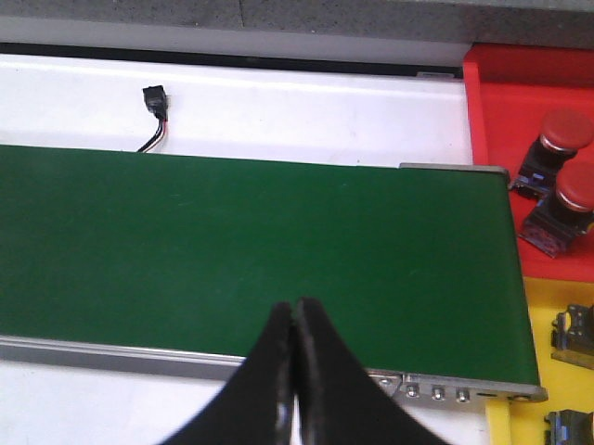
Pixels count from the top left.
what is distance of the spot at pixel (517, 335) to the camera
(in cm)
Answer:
It's about 27cm away.
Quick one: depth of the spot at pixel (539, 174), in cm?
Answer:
Somewhere near 37cm.
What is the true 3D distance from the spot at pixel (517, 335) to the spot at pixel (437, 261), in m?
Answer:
Roughly 0.06m.
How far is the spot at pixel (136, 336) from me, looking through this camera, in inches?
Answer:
Close to 11in.
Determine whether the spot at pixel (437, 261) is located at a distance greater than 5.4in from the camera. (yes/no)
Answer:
yes
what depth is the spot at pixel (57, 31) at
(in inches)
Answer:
Around 20in.
